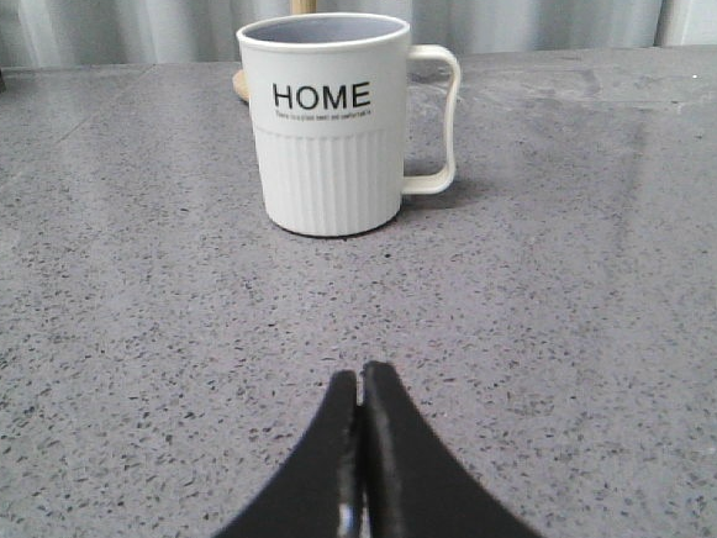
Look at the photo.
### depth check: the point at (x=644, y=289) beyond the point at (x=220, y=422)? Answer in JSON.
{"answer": true}

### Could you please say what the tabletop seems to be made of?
It seems to be made of speckled stone, such as granite, or something patterned to look like it.

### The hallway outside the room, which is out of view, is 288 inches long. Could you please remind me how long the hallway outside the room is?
The hallway is 288 inches long.

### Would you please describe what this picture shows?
A white mug with a handle and the word "HOME" on it stands on a speckled grey surface, with dark gripper fingers at the bottom edge and a pale ridged backdrop behind.

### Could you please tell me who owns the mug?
Sorry, I can't tell from the photo.

